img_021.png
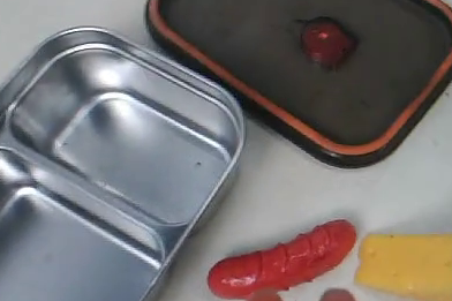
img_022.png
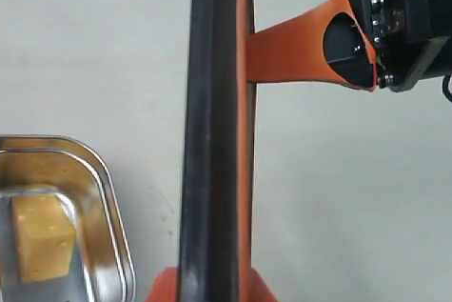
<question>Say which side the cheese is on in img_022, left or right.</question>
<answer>Left.</answer>
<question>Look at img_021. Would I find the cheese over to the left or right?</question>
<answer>Right.</answer>
